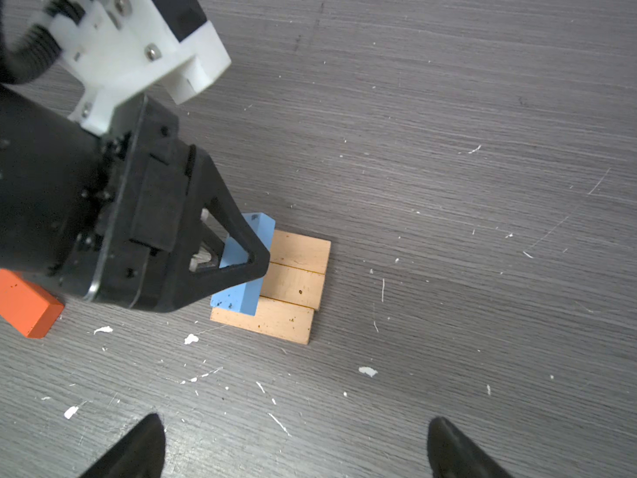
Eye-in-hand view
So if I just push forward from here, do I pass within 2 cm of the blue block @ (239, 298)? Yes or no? no
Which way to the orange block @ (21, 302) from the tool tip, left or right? left
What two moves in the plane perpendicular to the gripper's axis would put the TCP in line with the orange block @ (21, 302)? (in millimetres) left: 219 mm, then down: 45 mm
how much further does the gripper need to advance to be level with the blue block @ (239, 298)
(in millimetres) 89 mm
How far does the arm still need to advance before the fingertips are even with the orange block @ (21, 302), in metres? 0.137 m
